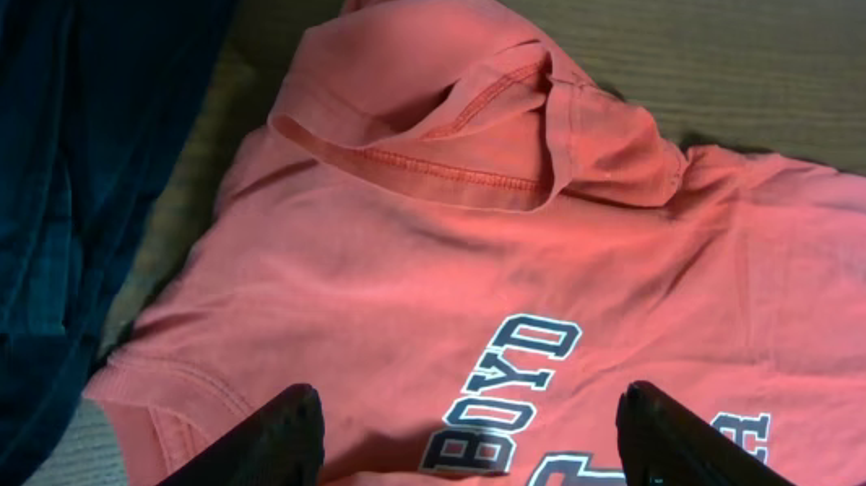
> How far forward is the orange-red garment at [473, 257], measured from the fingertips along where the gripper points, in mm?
147
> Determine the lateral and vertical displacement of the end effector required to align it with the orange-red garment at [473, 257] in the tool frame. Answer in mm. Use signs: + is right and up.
2, -52
